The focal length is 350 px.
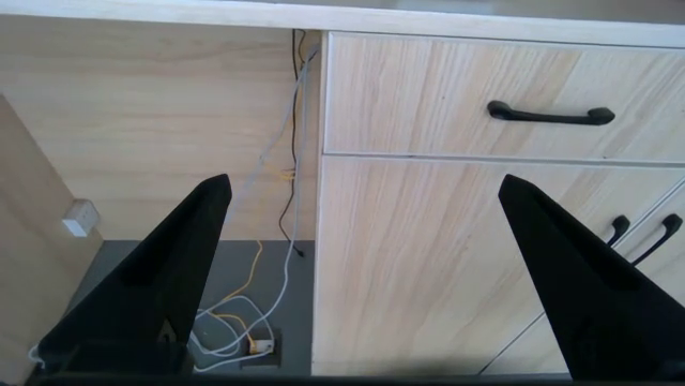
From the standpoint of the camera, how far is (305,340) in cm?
104.4

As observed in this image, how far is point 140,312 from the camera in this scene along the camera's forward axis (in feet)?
0.247

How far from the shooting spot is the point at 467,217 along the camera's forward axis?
17.45 inches

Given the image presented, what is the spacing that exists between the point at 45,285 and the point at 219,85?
0.739 meters

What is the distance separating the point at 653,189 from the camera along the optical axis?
0.421 meters

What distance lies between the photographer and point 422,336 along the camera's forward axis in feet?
2.254

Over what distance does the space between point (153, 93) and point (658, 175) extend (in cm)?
94.3

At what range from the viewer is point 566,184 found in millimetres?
409

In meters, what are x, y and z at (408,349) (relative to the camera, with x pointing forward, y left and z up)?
(0.731, -0.133, -0.298)

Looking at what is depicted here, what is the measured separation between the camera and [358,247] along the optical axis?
1.585 ft

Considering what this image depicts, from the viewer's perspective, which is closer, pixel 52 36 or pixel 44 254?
pixel 52 36

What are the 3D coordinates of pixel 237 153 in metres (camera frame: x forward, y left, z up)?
(0.971, 0.284, 0.128)

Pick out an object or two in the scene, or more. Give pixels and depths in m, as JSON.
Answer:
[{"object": "floor", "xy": [249, 317], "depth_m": 1.072}, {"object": "drawer handle", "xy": [551, 118], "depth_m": 0.333}]

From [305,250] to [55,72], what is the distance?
806mm

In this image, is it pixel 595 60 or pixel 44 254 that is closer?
pixel 595 60

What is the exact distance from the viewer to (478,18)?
285mm

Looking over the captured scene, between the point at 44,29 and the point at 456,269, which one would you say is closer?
the point at 456,269

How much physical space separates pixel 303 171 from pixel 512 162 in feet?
2.244
